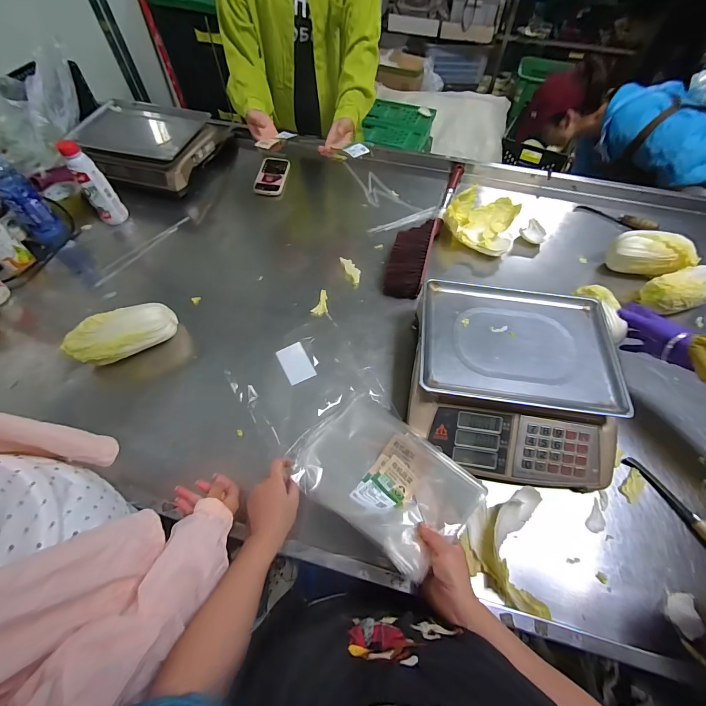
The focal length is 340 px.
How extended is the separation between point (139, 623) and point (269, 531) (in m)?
0.167

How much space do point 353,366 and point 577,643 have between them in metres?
0.520

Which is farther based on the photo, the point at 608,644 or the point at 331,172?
the point at 331,172

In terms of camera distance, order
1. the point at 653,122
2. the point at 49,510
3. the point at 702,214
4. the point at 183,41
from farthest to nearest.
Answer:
the point at 183,41 > the point at 653,122 > the point at 702,214 > the point at 49,510

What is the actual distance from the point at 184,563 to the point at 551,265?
95.6cm

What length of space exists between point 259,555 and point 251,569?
0.064 feet

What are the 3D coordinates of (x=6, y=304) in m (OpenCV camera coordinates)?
(-0.746, -0.104, 0.733)

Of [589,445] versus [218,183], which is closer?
[589,445]

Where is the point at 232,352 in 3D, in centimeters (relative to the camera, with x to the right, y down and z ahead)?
(-25.0, -0.2, 70.5)

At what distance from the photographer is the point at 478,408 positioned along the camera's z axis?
1.860 feet

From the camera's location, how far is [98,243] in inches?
36.37

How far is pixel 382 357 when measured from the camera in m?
0.707

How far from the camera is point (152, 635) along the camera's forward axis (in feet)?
1.026

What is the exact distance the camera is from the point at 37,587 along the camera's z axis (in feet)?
0.873

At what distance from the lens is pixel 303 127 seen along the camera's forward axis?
1.025 m

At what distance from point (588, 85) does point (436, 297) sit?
1.166 metres

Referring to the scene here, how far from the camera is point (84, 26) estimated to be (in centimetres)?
110.3

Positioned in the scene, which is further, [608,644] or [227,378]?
[227,378]

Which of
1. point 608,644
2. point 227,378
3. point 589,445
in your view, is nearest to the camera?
point 608,644

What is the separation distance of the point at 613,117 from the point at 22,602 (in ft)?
5.721

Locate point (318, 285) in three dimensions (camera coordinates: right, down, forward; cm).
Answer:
(-8.1, -15.9, 79.8)

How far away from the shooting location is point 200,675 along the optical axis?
0.330 metres

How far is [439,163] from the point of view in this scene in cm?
102.5
